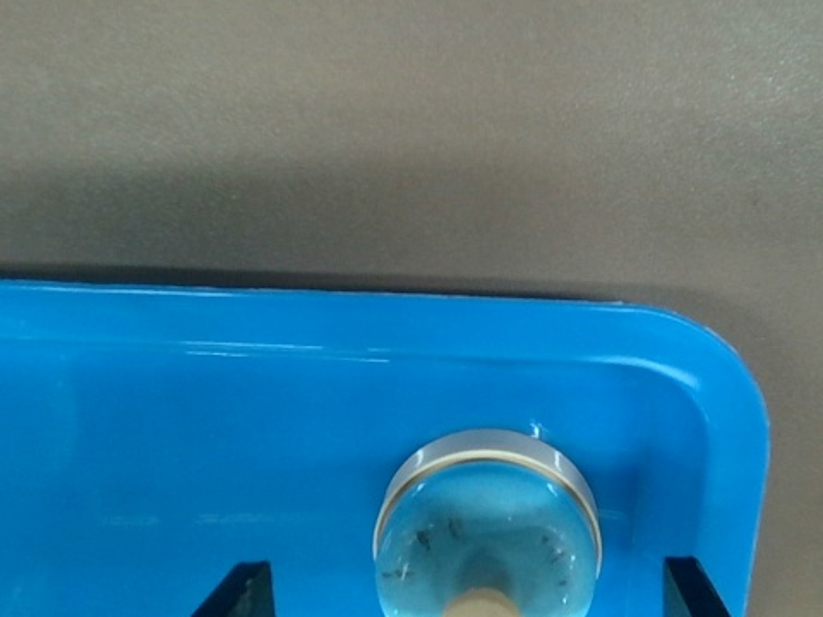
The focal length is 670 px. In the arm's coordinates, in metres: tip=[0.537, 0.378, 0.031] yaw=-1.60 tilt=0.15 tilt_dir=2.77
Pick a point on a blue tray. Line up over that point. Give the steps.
Blue tray: pixel (158, 437)
Where the gripper would land: (467, 571)
Gap right in the image: about -0.093 m
Gap up in the image: about 0.021 m
Image right, in the arm's axes = (cos(yaw), sin(yaw)) = (cos(-1.60), sin(-1.60)) = (-0.029, -1.000)
Image up, in the arm's axes = (-sin(yaw), cos(yaw)) = (1.000, -0.029)
Move = gap right * image right + gap up * image up = -0.093 * (-0.029, -1.000) + 0.021 * (1.000, -0.029) = (0.024, 0.092) m
Goal = tip + move = (0.537, 0.378) + (0.024, 0.092) = (0.561, 0.470) m
Length of the move = sqrt(0.024^2 + 0.092^2) = 0.095 m
Lined up already (within 0.02 m)? 0.095 >= 0.02, so no
